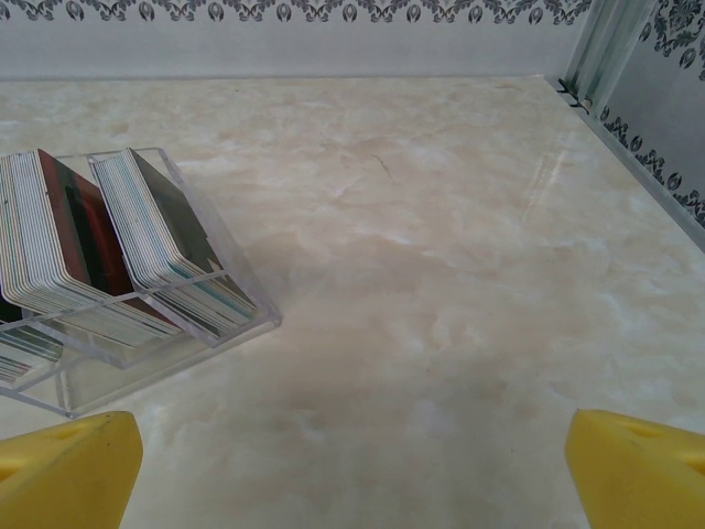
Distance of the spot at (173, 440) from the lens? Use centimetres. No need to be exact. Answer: 17 centimetres.
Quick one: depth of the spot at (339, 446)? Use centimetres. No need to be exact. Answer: 17 centimetres.
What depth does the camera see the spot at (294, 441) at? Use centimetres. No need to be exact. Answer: 17 centimetres.
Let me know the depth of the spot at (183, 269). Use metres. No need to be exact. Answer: 0.16 metres.
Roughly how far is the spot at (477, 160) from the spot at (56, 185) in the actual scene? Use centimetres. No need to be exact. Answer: 26 centimetres.
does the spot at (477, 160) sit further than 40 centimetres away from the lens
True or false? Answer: False.
